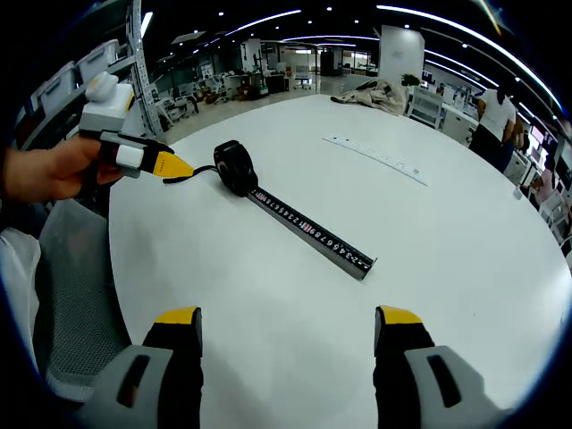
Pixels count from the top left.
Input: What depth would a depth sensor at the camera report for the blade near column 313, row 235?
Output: I'd say 0.249 m.
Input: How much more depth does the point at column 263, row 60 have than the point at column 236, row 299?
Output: Something like 3.964 m.
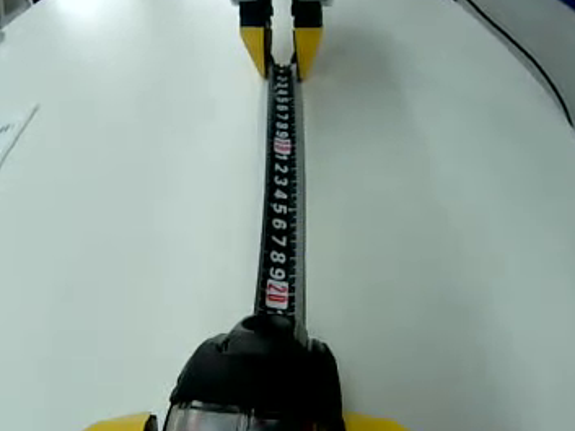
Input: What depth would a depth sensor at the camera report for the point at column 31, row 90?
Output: I'd say 0.343 m.
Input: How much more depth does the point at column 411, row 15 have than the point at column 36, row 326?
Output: Something like 0.239 m.
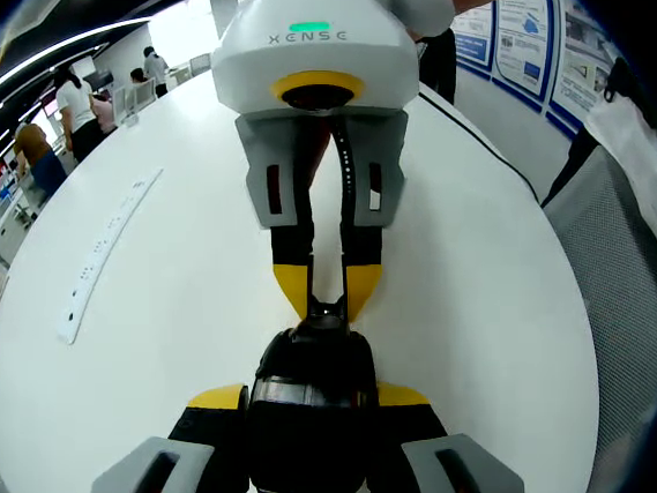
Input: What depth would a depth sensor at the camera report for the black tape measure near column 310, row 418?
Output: I'd say 0.061 m.
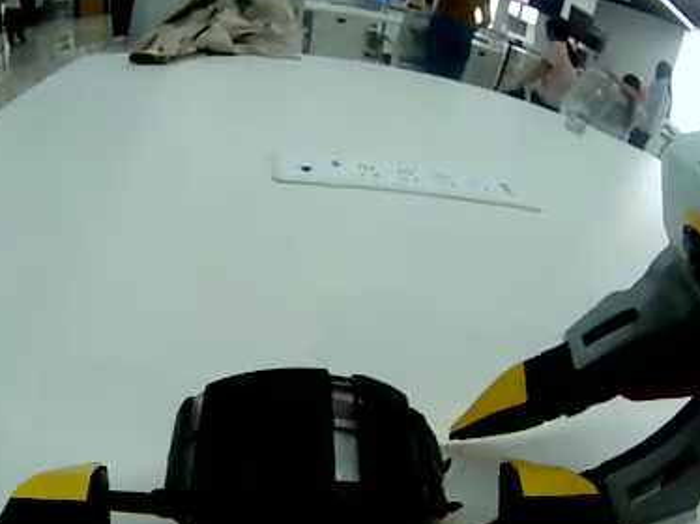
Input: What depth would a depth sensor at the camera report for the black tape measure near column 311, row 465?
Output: I'd say 0.083 m.
